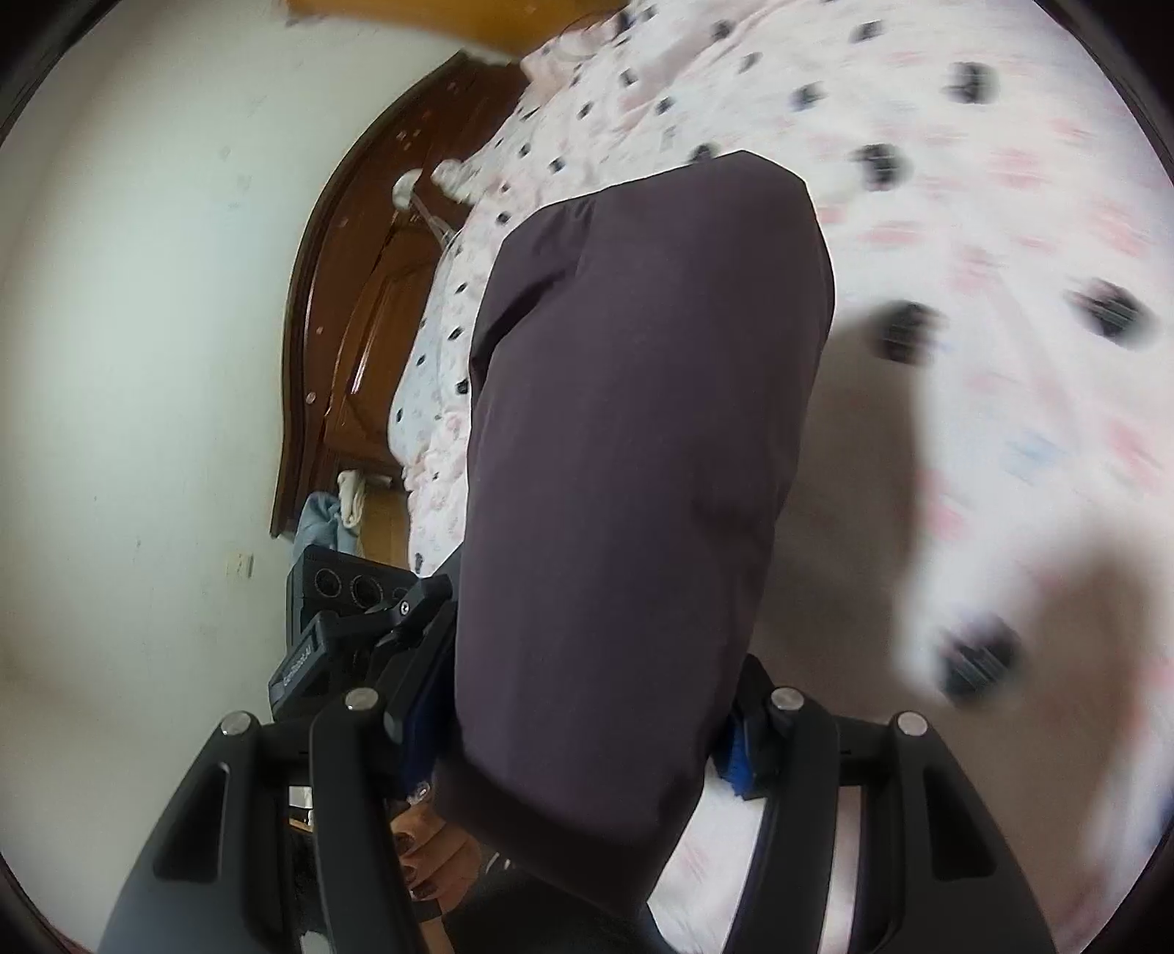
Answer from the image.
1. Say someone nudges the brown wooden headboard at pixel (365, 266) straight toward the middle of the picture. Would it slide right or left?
right
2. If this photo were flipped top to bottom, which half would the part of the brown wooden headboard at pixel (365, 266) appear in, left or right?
left
